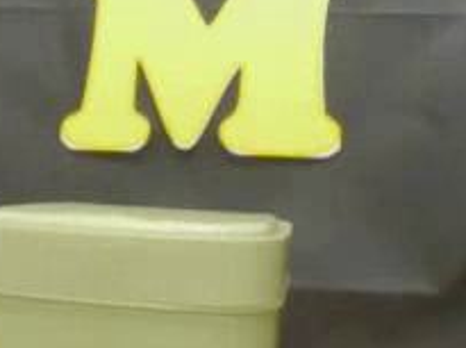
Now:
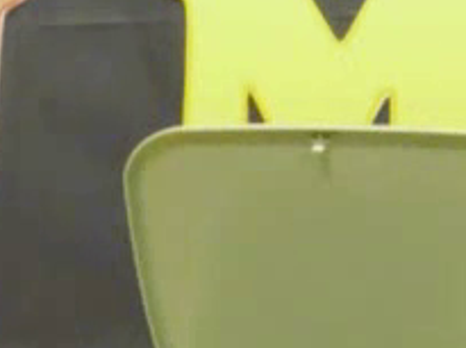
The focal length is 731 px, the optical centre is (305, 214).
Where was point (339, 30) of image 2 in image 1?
[208, 20]
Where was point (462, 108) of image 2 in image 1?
[294, 79]
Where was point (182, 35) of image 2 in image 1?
[93, 19]
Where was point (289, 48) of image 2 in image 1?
[171, 33]
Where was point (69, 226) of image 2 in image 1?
out of view
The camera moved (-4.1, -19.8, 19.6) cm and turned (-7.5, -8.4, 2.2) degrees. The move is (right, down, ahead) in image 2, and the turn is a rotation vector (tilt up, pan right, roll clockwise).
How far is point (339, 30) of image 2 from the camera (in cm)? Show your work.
Same point in image 1: (208, 20)
Lens distortion: too large to triangulate
Depth ≈ 65.4 cm
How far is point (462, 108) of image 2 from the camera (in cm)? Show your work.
Same point in image 1: (294, 79)
Lens distortion: too large to triangulate
Depth ≈ 64.4 cm
